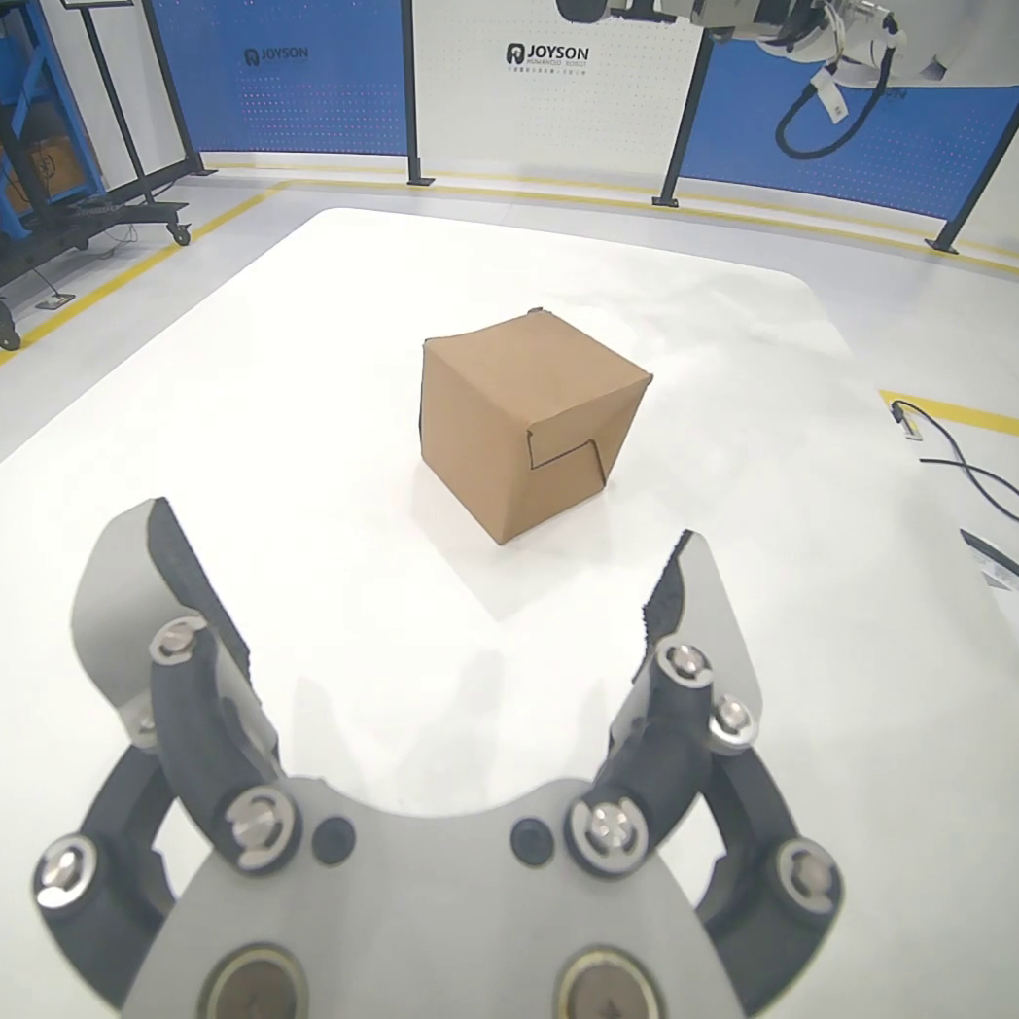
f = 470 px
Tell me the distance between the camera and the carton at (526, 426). 20.0 cm.
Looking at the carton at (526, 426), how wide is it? Maybe 12.0 cm.
